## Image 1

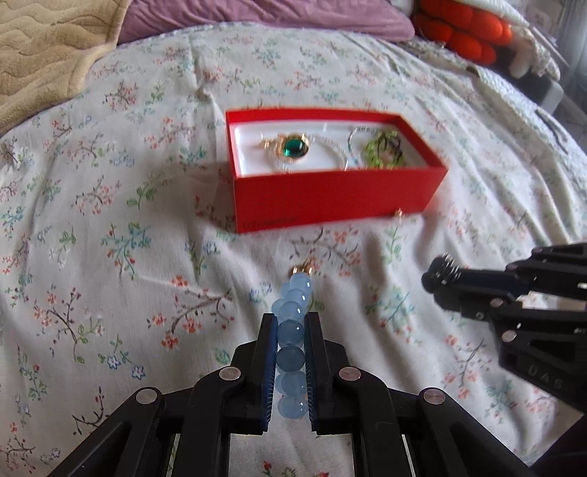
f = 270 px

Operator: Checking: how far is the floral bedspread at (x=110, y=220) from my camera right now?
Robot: 19.5 cm.
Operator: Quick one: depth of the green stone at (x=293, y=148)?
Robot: 20.7 cm.
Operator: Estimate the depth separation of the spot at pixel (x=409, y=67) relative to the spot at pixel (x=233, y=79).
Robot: 10.3 cm.
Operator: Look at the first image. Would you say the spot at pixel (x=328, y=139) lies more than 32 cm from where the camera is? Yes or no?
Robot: No.
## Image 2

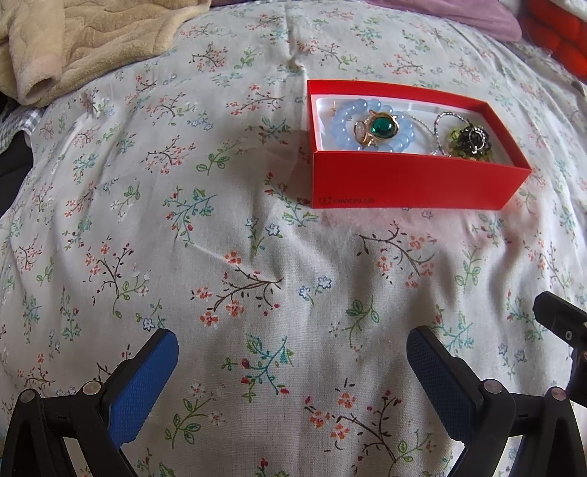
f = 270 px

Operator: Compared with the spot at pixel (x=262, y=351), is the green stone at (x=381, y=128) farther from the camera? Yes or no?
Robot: Yes.
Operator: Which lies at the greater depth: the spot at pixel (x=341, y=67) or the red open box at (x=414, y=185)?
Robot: The spot at pixel (x=341, y=67).
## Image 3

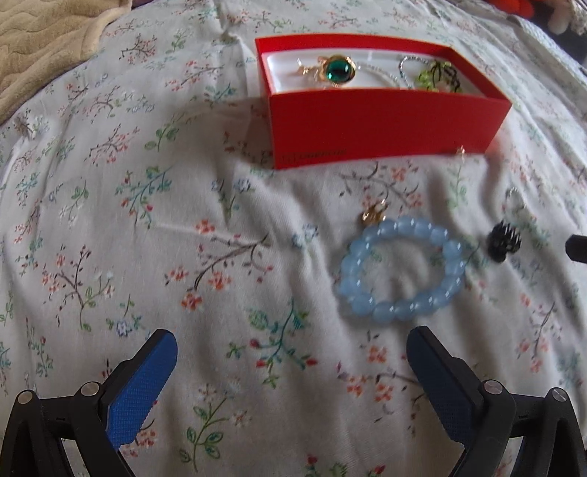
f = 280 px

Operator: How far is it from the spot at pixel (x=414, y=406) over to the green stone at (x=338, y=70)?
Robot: 20.3 cm.
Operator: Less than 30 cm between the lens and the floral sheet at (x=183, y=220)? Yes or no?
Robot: Yes.
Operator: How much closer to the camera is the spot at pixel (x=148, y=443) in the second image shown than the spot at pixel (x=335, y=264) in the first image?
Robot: 8.5 cm.
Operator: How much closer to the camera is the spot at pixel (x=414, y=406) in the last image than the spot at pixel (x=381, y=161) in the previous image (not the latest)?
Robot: 5.0 cm.
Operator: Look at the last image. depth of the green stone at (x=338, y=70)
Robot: 15.8 cm.
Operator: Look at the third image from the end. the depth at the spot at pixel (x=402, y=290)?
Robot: 20.2 cm.
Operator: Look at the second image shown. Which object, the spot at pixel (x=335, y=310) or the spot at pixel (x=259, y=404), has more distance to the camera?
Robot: The spot at pixel (x=335, y=310).
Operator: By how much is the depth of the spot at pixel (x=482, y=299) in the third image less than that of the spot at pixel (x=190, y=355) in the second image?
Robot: 2.2 cm.
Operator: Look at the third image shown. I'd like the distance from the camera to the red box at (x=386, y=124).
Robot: 15.2 cm.
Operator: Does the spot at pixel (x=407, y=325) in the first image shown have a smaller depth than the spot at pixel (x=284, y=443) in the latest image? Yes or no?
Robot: No.
